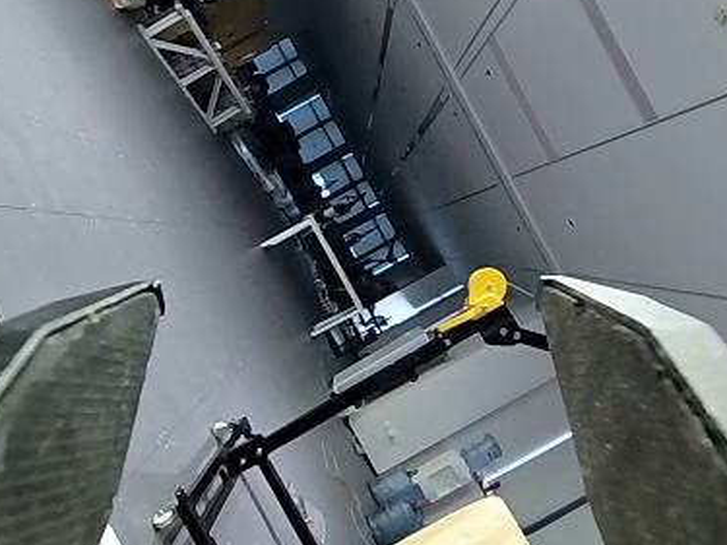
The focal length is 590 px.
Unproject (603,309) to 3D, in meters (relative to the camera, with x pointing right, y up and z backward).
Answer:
(0.032, -0.005, -0.080)

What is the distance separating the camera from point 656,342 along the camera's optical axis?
0.229 feet

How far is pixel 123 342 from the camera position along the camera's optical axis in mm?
88

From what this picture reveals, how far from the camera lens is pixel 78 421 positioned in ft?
0.247

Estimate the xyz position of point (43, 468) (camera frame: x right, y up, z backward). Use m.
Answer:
(-0.038, -0.023, -0.068)

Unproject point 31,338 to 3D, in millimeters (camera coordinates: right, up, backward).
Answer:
(-39, -8, -68)

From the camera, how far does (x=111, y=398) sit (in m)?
0.085

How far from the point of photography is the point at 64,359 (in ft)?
0.235

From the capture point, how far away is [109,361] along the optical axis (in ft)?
0.275

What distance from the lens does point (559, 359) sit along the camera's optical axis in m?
0.099

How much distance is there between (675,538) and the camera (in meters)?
0.067

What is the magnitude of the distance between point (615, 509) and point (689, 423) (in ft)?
0.079

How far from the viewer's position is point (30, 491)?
6.6 centimetres
